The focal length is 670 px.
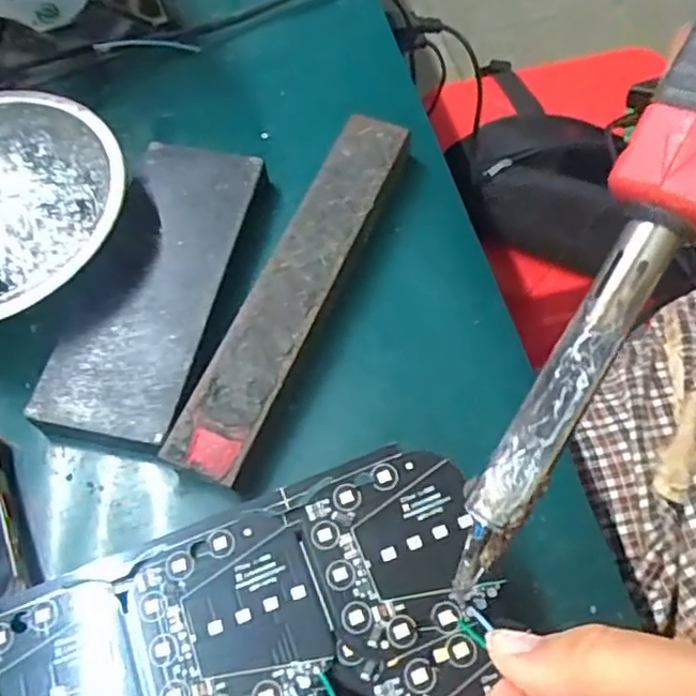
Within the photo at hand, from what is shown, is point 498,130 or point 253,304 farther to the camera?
point 498,130

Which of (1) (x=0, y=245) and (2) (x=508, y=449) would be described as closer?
(2) (x=508, y=449)

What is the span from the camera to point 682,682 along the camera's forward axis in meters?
0.140

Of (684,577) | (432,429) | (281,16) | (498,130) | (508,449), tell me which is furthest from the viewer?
(498,130)

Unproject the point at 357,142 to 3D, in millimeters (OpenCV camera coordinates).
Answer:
(4, -98, 323)

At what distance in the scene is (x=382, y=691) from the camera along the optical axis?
18.4cm

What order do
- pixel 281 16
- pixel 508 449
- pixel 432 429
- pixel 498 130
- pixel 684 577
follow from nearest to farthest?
pixel 508 449 → pixel 432 429 → pixel 684 577 → pixel 281 16 → pixel 498 130

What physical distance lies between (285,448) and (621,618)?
140 millimetres

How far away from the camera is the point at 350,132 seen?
32.6 centimetres

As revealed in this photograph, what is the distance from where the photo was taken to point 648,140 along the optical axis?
0.158 metres

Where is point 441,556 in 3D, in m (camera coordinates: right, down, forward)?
(0.028, 0.062, 0.200)

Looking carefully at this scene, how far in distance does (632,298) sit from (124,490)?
20.3 cm

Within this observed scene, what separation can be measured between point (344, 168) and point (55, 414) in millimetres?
167

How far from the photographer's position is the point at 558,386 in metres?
0.166

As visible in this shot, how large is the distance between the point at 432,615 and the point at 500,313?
149 millimetres

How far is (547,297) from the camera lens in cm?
59.9

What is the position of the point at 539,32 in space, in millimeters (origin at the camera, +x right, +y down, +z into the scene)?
(426, -702, 1497)

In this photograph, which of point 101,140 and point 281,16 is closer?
point 101,140

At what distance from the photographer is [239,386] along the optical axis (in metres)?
0.267

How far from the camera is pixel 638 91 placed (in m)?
0.593

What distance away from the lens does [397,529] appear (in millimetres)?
204

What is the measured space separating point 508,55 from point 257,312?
1.426m

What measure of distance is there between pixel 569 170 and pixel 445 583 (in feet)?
1.540
